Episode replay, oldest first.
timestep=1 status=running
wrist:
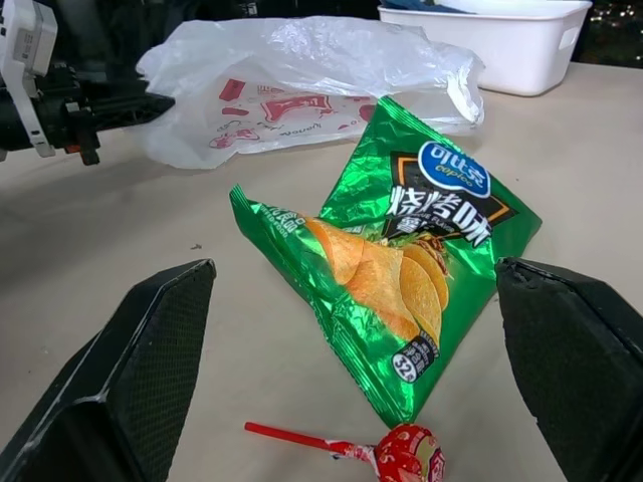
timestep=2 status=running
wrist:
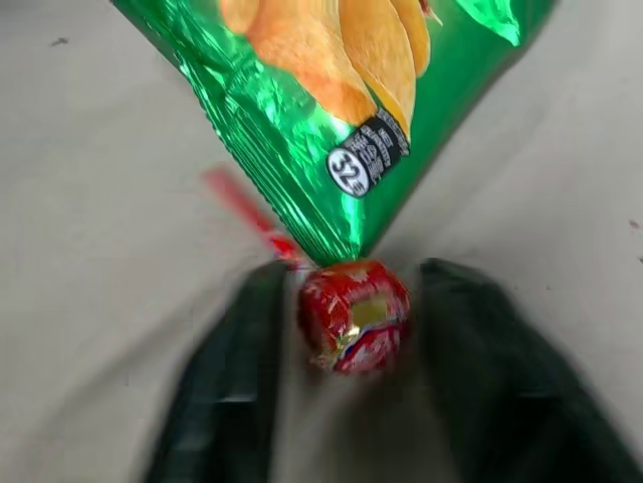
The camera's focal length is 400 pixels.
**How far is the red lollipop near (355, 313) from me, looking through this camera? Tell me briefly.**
8.0cm.

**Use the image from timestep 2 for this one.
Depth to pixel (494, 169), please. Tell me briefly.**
Close to 11.9cm.

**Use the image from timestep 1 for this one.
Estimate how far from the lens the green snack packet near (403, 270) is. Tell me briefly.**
19.2cm.

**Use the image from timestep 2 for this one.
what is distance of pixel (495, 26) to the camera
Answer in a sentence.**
Its depth is about 12.8cm.

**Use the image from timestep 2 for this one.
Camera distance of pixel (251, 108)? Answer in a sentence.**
Its depth is about 10.9cm.

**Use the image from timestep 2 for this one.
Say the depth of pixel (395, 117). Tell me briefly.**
10.7cm or so.

